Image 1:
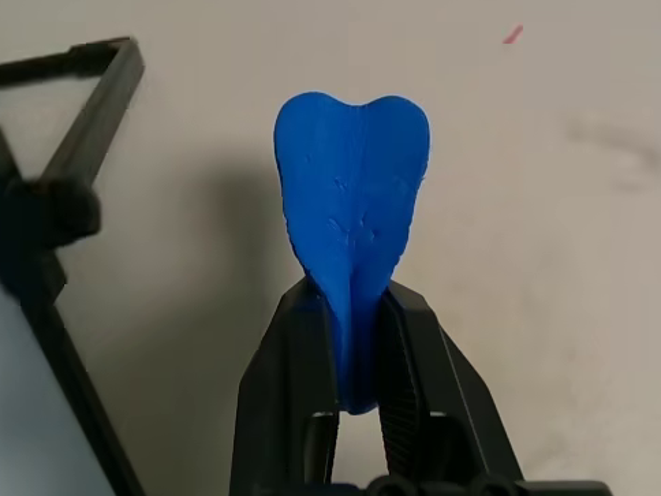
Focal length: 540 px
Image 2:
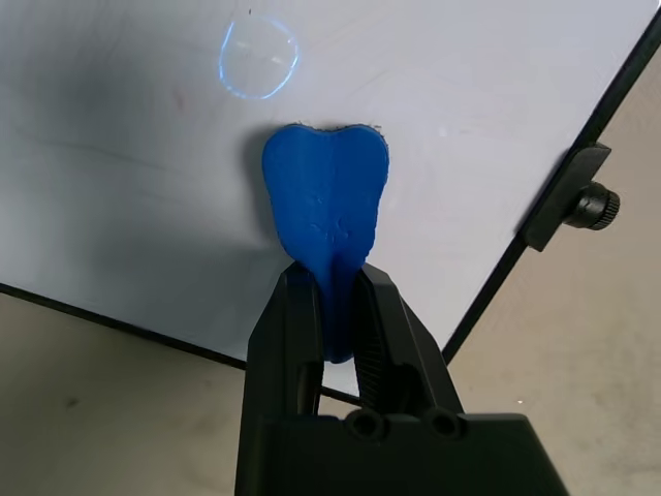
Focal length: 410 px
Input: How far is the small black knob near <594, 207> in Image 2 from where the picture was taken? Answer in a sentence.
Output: The image puts the small black knob near <594, 207> in Image 2 at a depth of 13.9 cm.
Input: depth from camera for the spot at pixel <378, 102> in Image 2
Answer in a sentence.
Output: Seen from the camera, the spot at pixel <378, 102> in Image 2 lies at a depth of 12.7 cm.
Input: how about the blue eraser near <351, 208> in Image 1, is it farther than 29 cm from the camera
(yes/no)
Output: no
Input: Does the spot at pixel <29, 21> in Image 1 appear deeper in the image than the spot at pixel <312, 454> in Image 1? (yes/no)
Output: yes
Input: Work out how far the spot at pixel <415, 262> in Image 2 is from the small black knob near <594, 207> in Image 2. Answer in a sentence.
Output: In the real scene, the spot at pixel <415, 262> in Image 2 and the small black knob near <594, 207> in Image 2 are separated by 6.4 cm, point to point.
